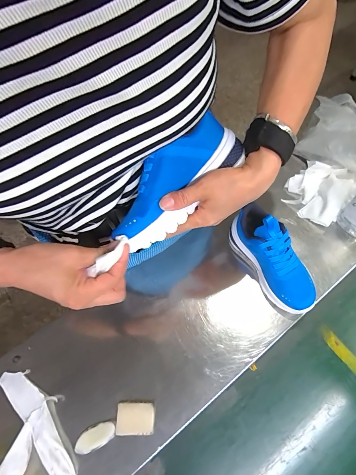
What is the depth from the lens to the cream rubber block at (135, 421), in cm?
37.4
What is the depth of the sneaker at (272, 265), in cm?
42.1
